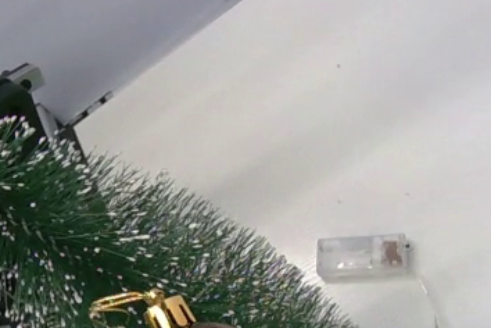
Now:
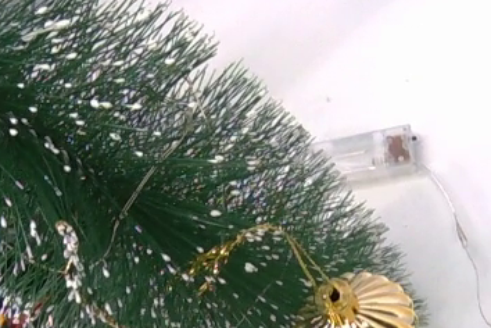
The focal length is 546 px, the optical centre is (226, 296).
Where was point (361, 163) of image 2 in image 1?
[361, 261]
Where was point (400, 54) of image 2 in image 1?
[403, 173]
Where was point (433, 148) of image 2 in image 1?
[423, 256]
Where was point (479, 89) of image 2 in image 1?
[466, 211]
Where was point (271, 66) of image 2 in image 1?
[293, 167]
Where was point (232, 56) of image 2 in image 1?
[261, 154]
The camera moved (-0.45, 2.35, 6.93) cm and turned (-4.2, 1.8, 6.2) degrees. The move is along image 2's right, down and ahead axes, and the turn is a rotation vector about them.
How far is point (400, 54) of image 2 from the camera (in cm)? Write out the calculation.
Same point in image 1: (403, 173)
Lens distortion: small
Corrected for the turn = (403, 173) rotated by (4.2, -1.8, -6.2) degrees = (371, 114)
Shift in y = 114 − 54 = 60 px
Pixels from centre = 114 − 296 = -182 px
Depth = (focal length × move down − pixels from centre × move ahead) ÷ shift = (546 × 2.35 − (-182) × 6.93) ÷ 60 = (1283.1 − (-1261.26)) ÷ 60 = 2544.36 ÷ 60 = 42.4 cm
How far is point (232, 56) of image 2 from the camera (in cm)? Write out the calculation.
Same point in image 1: (261, 154)
Lens distortion: small
Corrected for the turn = (261, 154) rotated by (4.2, -1.8, -6.2) degrees = (226, 109)
Shift in y = 109 − 56 = 53 px
Pixels from centre = 109 − 296 = -187 px
Depth = (focal length × move down − pixels from centre × move ahead) ÷ shift = (546 × 2.35 − (-187) × 6.93) ÷ 53 = (1283.1 − (-1295.91)) ÷ 53 = 2579.01 ÷ 53 = 48.7 cm
